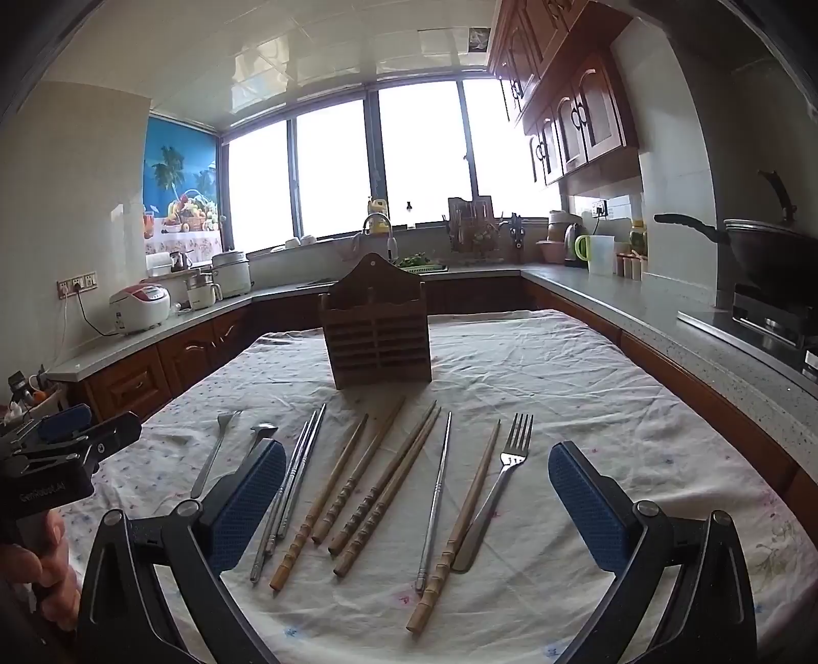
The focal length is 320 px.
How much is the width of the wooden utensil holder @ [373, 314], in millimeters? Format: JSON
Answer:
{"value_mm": 144}
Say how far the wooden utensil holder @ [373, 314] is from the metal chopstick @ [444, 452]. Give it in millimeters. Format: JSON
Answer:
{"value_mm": 214}
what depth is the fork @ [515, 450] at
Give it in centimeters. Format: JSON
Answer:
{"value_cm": 27.2}
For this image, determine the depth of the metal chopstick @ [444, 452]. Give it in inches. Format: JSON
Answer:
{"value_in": 11.2}
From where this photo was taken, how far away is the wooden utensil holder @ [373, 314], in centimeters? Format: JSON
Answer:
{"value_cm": 41.8}
